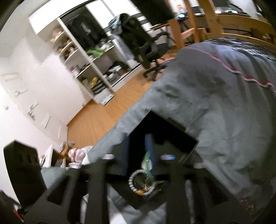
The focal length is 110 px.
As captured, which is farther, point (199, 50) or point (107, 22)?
point (107, 22)

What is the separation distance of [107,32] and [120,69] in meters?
0.829

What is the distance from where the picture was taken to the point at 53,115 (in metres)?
2.006

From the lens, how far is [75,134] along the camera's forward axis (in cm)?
179.1

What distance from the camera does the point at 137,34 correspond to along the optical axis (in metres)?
1.043

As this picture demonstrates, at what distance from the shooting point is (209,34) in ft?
1.580

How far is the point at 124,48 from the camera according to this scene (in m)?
1.161

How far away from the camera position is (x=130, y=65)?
203.4 centimetres

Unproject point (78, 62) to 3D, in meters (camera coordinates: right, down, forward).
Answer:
(-1.219, -1.008, 1.789)

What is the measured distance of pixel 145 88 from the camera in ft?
5.098

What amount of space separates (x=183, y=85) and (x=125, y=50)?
1209mm

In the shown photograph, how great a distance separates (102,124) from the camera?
150.4 centimetres

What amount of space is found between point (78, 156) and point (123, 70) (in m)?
1.844

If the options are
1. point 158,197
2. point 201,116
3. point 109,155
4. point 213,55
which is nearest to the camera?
point 109,155

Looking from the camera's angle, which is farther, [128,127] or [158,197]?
[128,127]

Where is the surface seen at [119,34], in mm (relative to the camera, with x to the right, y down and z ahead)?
(-223, -922, 1034)

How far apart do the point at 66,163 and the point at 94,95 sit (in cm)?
150.8
